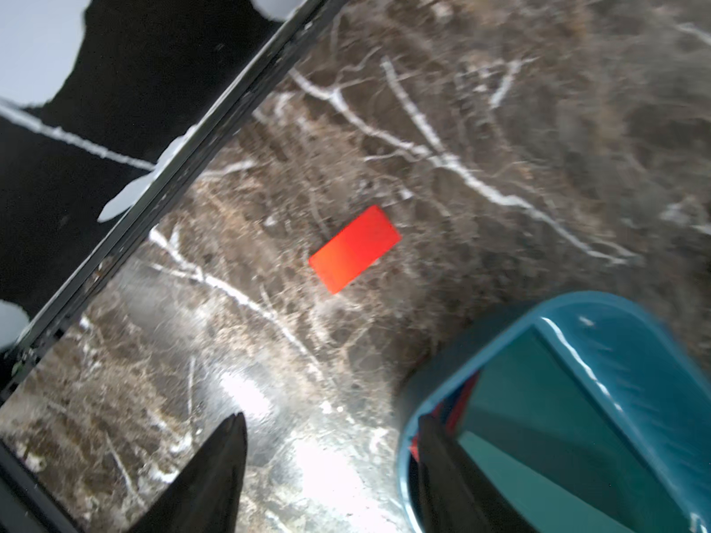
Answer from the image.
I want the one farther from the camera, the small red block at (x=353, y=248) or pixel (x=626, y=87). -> Pixel (x=626, y=87) sits farther back.
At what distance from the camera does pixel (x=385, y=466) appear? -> Approximately 22.9 cm.
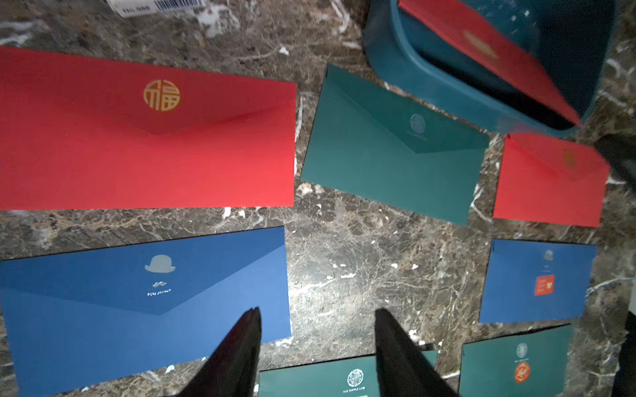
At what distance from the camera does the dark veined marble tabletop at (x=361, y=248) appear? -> Approximately 24.7 cm.
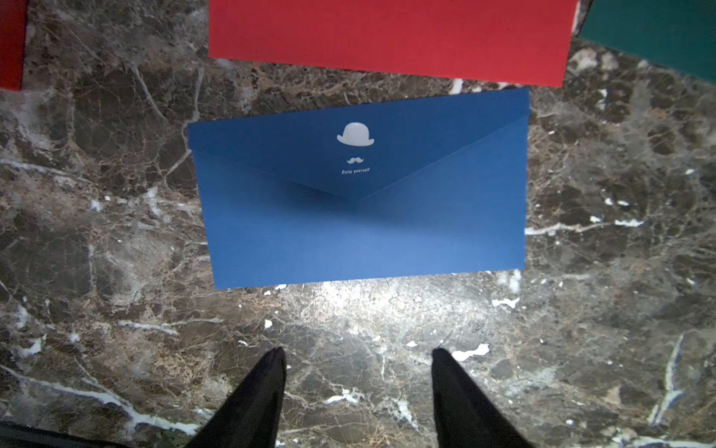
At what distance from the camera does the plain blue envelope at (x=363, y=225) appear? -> Approximately 17.3 cm.
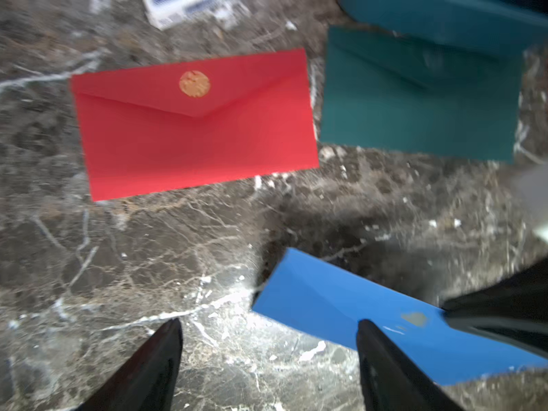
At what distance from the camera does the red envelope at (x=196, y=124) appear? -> Approximately 21.8 cm.
